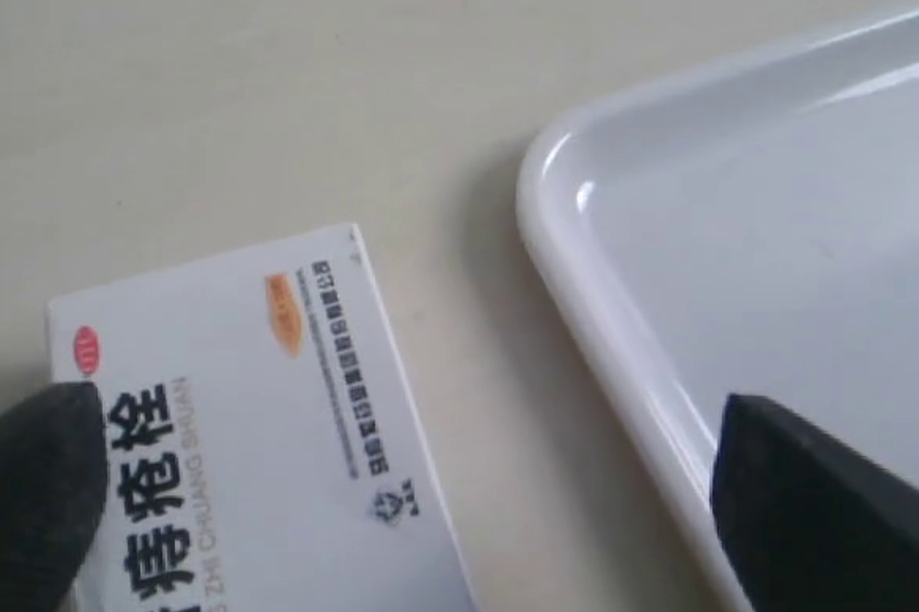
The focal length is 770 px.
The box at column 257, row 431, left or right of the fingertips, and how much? 1.0 inches left.
